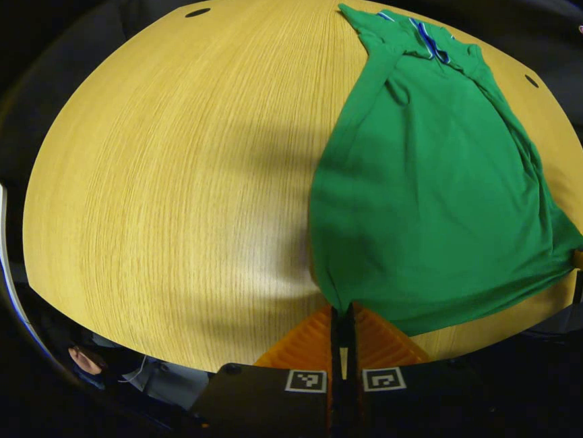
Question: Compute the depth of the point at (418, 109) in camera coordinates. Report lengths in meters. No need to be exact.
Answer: 0.13 meters.

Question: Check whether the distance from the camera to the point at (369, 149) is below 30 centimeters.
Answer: Yes.

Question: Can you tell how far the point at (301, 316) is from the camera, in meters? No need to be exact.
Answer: 0.13 meters.

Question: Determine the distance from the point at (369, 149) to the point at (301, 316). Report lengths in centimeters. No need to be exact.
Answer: 13 centimeters.

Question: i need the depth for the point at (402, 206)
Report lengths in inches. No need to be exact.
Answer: 5 inches.

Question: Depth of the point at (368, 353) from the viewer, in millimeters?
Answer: 66 millimeters.

